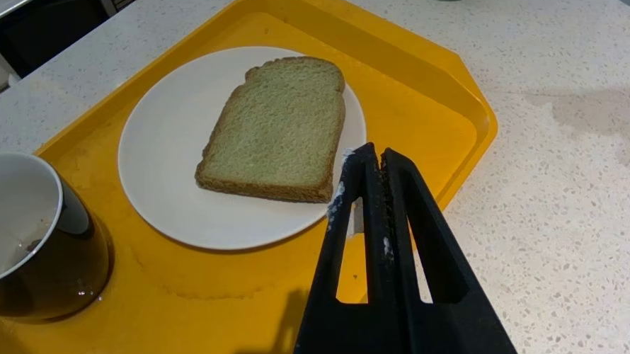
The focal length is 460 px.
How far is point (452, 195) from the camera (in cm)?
35.7
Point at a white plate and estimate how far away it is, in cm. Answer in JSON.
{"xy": [211, 219], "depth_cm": 34.7}
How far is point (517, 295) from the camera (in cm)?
32.7
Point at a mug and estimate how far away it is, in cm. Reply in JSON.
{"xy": [0, 248], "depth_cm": 30.7}
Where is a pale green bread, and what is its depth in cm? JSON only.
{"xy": [267, 161], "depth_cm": 35.1}
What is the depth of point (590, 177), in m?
0.378
